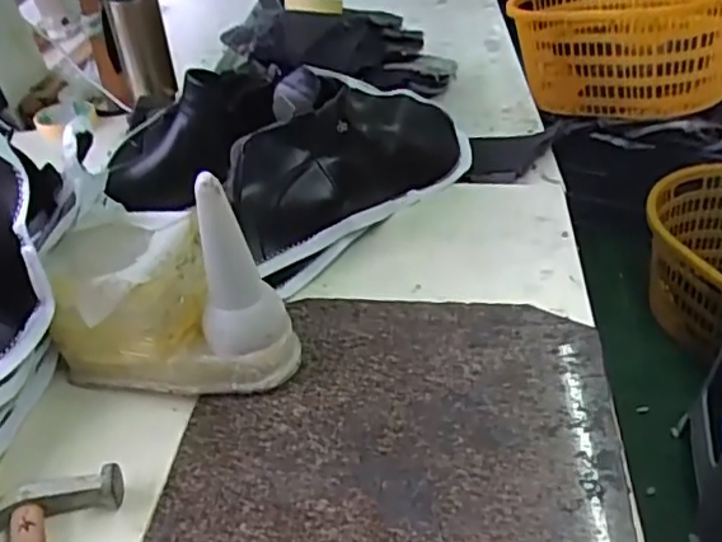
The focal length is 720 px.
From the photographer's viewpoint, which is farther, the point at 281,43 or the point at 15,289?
the point at 281,43

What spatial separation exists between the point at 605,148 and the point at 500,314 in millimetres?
1389

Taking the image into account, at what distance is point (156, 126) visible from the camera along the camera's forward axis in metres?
1.028

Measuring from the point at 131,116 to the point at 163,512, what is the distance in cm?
67.6

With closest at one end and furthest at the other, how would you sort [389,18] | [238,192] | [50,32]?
[238,192]
[389,18]
[50,32]

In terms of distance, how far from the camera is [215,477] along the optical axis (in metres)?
0.550

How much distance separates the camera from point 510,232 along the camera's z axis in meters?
0.838

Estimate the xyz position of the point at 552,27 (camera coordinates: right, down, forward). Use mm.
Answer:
(562, -715, 2116)

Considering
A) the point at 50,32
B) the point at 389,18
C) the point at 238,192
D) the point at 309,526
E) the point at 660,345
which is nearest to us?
the point at 309,526

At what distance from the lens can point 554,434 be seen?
56.6 cm

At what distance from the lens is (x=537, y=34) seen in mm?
2151

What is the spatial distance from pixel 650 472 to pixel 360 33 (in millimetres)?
1013

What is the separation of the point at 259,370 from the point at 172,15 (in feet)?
3.711

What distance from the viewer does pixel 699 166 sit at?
181.0 centimetres

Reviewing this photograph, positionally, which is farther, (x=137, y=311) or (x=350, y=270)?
(x=350, y=270)

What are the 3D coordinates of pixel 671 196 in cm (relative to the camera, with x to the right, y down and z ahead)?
(78.0, -18.7, 180.7)

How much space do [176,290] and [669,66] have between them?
159.1 cm

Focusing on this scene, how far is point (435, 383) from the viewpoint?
2.014 ft

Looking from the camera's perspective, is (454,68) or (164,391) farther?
(454,68)

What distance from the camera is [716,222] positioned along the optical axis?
1881 mm

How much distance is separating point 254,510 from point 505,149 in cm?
66.4

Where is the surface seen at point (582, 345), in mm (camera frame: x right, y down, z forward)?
(198, 66, 642)

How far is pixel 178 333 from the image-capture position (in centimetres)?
59.6
